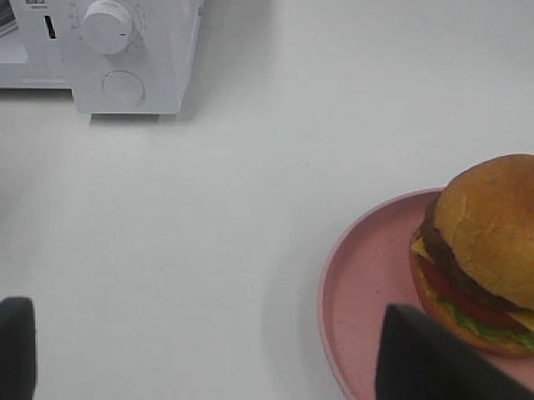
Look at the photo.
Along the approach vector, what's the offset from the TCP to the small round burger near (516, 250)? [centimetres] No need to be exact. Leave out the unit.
18

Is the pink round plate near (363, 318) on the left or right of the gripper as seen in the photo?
right

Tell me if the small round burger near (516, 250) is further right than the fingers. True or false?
True.

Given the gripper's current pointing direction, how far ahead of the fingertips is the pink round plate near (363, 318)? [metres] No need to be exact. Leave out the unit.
0.23

